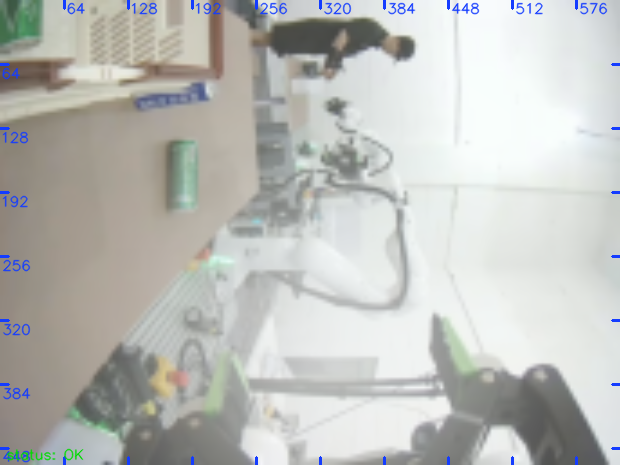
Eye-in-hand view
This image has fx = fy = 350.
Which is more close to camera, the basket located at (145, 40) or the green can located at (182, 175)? the basket
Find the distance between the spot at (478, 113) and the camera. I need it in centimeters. 356 cm
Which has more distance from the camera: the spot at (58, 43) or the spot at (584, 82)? the spot at (584, 82)
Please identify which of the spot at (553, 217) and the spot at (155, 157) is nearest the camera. the spot at (155, 157)
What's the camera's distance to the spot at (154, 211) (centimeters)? 57 cm
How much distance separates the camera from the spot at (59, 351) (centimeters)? 34 cm
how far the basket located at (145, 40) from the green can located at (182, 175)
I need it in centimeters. 31 cm
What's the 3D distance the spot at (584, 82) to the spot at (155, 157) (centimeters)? 478 cm
